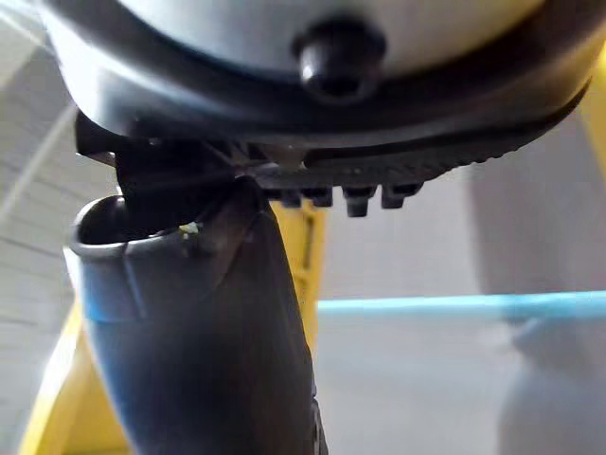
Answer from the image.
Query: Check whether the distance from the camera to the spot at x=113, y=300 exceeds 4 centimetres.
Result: Yes
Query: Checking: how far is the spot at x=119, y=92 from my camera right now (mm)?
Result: 58 millimetres
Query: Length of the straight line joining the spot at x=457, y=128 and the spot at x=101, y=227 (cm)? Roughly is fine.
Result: 9 centimetres
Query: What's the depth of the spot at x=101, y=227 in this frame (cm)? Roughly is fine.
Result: 7 centimetres
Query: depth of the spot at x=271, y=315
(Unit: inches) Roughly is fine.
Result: 3 inches
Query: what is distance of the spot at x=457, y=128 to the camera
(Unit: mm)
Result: 61 millimetres
